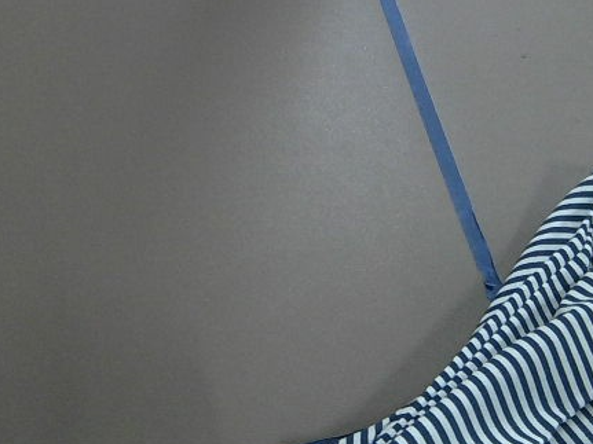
pixel (x=158, y=132) depth (from camera) (mm): 322
pixel (x=253, y=202) depth (from camera) (mm): 315
pixel (x=475, y=22) depth (from camera) (mm): 385
pixel (x=458, y=429) depth (from camera) (mm): 268
pixel (x=424, y=307) depth (from camera) (mm): 307
